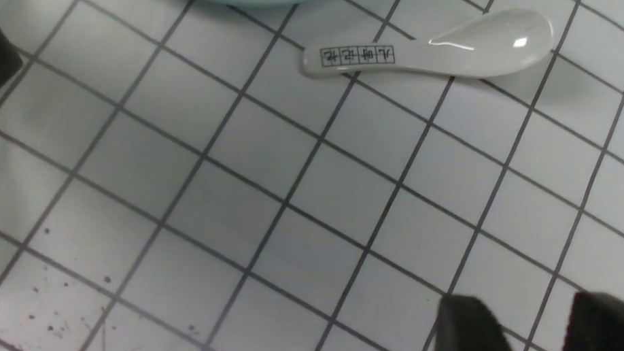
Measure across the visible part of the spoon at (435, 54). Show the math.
Physical size ~ 12.3 cm
Opposite edges: (325, 75), (552, 34)
Size in the image = sqrt((552 - 325)**2 + (75 - 34)**2) = 231 px
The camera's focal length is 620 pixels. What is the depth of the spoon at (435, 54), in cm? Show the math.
Distance = focal length * physical size / size in the image = 620 * 12.3 / 231 = 33.0 cm
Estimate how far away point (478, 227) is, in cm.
33.0
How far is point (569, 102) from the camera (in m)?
0.360
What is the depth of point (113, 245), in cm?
29.3
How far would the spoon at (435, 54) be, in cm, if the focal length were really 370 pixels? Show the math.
Distance = focal length * physical size / size in the image = 370 * 12.3 / 231 = 19.7 cm
